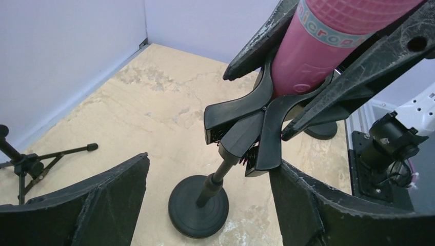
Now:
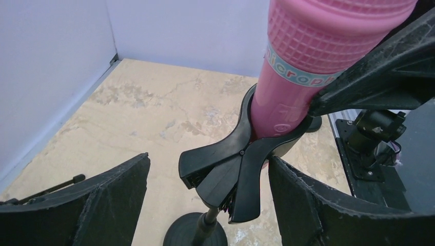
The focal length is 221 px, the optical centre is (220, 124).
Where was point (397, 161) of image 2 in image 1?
[412, 184]
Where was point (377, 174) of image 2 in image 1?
[387, 194]
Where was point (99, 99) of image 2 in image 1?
[123, 78]
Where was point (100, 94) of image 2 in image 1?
[125, 73]
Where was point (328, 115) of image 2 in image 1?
[345, 122]
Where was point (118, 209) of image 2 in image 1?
on the gripper
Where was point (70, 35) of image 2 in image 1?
[105, 15]
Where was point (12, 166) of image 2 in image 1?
[39, 126]
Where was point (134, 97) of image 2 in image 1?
[155, 81]
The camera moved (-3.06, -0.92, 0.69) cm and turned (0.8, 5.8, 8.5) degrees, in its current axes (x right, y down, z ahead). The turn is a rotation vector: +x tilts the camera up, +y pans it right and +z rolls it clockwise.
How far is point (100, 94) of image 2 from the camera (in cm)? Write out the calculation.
In image 1: (125, 73)
Lens distortion: small
Without the rotation = (125, 73) rotated by (-0.8, -5.8, -8.5) degrees = (91, 91)
Shift in x = 91 - 100 = -9 px, too small to triangulate
Depth: about 64.1 cm
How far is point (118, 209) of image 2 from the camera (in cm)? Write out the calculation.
In image 1: it moves with the camera, so can't triangulate
Depth: about 10.2 cm
